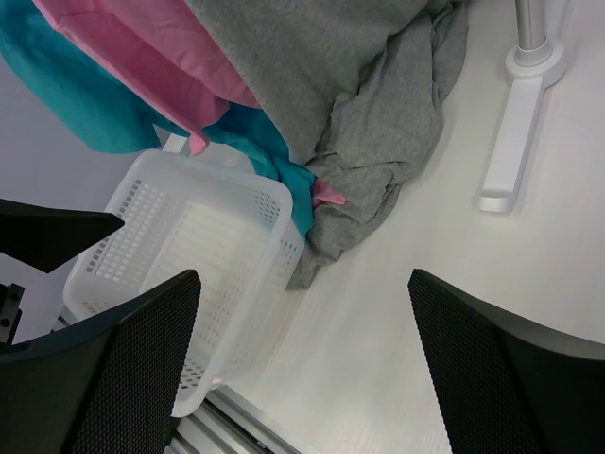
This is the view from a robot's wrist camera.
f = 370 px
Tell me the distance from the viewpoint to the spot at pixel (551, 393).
about 64 millimeters
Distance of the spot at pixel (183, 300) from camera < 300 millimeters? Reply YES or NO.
YES
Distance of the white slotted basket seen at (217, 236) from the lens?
about 569 millimeters
